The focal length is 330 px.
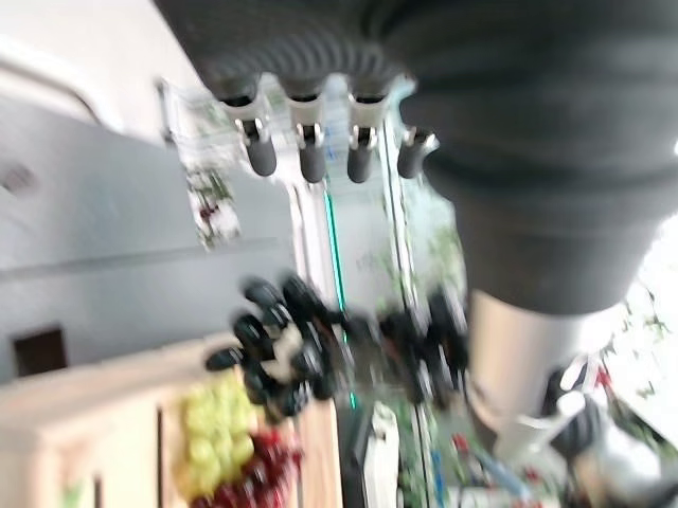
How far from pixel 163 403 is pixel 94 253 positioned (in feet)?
0.52

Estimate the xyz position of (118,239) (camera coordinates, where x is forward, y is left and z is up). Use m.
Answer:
(0.349, 0.238, 0.034)

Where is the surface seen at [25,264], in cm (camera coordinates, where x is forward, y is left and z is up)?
(26.3, 25.4, 0.7)

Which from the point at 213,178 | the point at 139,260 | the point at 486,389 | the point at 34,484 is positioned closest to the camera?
the point at 486,389

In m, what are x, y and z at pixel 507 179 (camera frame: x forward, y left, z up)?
(0.058, -0.028, 0.016)

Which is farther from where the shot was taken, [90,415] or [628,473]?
[628,473]

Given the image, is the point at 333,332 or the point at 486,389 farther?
the point at 333,332

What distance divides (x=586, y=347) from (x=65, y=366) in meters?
0.36

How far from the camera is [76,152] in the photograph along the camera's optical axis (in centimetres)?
32.3

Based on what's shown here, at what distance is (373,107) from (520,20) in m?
0.11

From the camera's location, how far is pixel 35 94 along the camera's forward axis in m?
0.35

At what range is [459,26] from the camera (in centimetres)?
4.8

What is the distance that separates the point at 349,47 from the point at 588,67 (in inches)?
1.64

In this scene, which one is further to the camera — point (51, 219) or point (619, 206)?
point (51, 219)

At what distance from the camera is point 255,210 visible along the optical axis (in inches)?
25.94

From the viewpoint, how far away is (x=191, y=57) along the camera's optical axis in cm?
7.5

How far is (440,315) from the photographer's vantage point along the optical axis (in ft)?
0.72

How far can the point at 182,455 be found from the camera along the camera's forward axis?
0.31m

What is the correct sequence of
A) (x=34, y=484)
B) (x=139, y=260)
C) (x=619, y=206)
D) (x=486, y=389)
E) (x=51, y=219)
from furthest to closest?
(x=139, y=260) → (x=51, y=219) → (x=34, y=484) → (x=486, y=389) → (x=619, y=206)

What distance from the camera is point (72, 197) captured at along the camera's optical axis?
1.020 ft

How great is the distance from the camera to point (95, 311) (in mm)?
314

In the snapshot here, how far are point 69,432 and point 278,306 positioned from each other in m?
0.13

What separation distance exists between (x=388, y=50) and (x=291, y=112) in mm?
103
